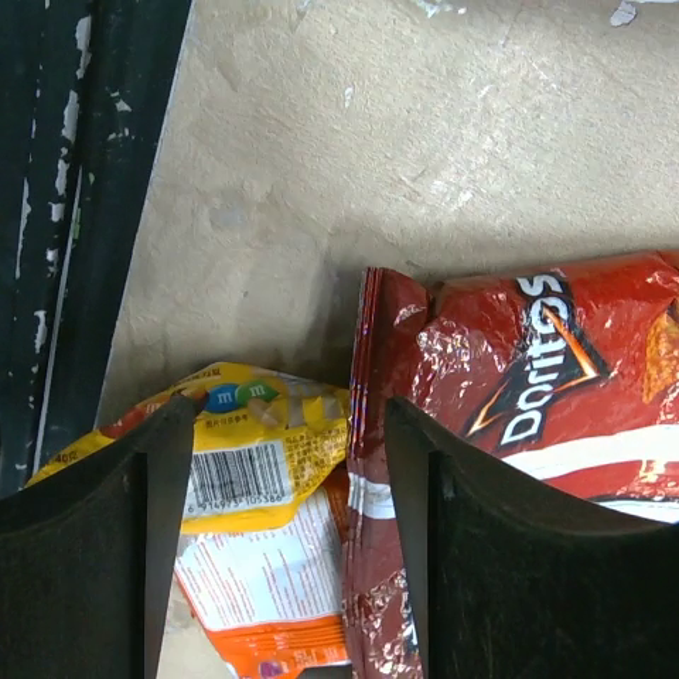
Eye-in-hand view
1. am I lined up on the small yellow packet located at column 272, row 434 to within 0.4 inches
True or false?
false
